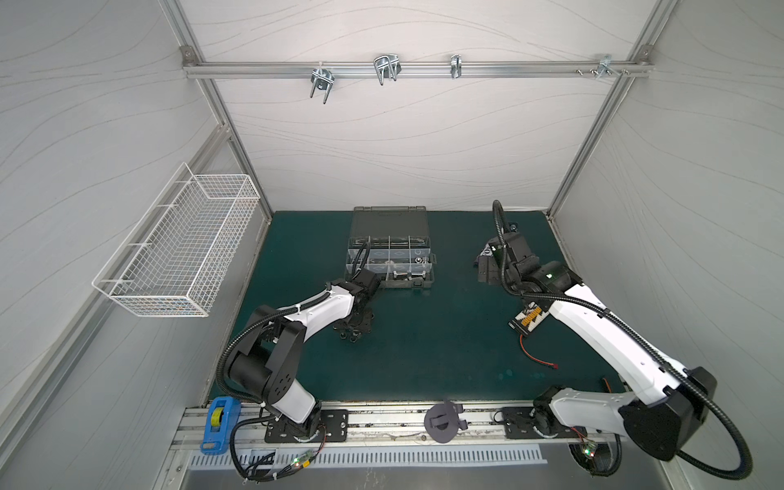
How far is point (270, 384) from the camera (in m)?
0.442
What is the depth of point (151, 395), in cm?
66.9
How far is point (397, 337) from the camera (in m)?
0.919
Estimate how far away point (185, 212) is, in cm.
74.9
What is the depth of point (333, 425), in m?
0.747
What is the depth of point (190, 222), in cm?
76.4
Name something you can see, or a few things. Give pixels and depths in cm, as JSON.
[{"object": "white wire basket", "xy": [175, 263], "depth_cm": 69.5}, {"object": "blue tape dispenser", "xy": [223, 415], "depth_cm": 72.8}, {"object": "black round cap", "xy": [442, 422], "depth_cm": 74.0}]
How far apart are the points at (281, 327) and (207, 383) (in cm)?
58.2
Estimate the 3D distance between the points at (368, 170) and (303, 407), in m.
0.788
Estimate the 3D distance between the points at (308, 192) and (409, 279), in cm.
54.4
